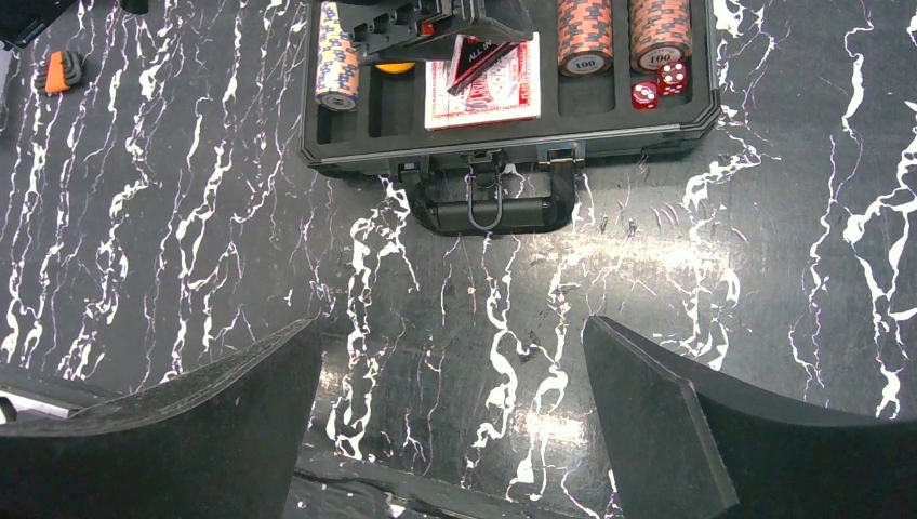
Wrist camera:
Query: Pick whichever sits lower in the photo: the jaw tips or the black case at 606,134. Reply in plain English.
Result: In the photo, the jaw tips appear lower than the black case at 606,134.
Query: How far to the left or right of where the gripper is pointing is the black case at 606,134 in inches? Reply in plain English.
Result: The lateral move that lines the hand up with the black case at 606,134 is 4.3 in right.
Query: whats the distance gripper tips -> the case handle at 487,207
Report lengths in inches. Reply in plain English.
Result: The gap between the jaw tips and the case handle at 487,207 is about 9.7 in.
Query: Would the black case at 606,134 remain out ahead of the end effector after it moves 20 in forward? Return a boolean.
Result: False
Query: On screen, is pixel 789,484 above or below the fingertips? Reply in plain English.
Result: In the image, pixel 789,484 is below the fingertips.
